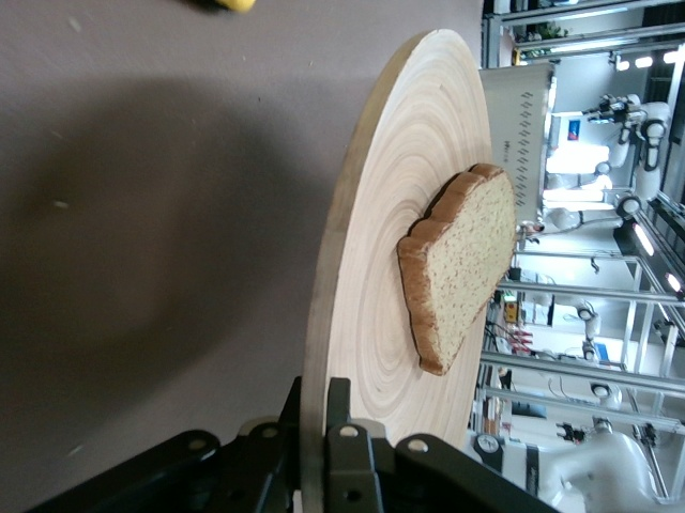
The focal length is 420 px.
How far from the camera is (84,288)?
0.529 feet

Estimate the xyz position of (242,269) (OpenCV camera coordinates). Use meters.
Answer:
(-0.062, 0.005, 0.249)

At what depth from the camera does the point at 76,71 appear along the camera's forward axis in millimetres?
153

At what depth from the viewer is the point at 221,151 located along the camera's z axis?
0.227m

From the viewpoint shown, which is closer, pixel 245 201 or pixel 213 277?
pixel 213 277

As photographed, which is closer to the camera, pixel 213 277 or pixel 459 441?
pixel 213 277

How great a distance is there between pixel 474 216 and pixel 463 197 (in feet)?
0.061

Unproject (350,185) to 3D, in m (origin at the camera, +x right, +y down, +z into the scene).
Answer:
(0.001, -0.022, 0.122)

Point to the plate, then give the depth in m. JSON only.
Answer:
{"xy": [374, 321], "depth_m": 0.220}

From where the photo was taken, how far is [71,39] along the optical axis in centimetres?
15.0

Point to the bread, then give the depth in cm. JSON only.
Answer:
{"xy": [460, 266], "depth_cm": 26.0}

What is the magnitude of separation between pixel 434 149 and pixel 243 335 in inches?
6.19

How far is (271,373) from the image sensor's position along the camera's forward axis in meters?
0.285

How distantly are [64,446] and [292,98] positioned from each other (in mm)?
239

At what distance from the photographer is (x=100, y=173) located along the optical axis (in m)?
0.164

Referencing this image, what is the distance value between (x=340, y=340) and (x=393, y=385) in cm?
8.7

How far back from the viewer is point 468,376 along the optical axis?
34.2 centimetres

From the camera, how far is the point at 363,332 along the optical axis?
20.8 cm

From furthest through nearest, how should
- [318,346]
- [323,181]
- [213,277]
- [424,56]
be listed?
1. [323,181]
2. [213,277]
3. [424,56]
4. [318,346]
